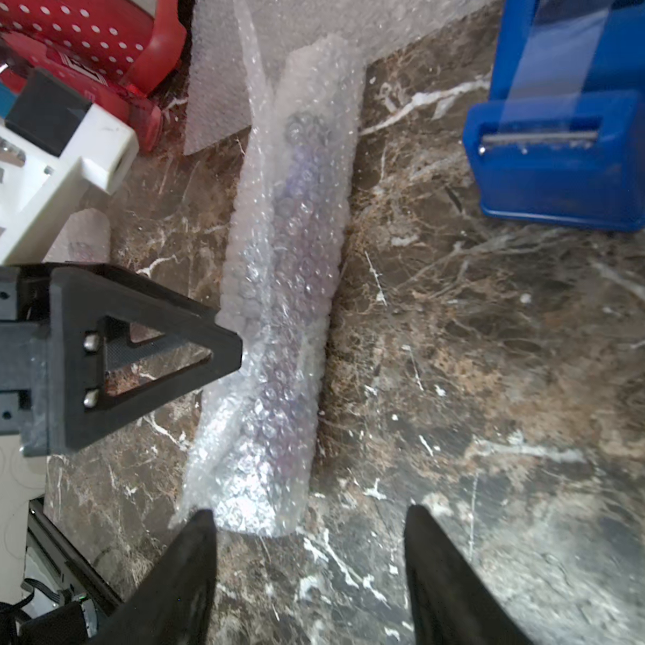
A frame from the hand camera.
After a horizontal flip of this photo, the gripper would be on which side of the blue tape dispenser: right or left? right
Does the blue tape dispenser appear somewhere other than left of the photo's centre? yes
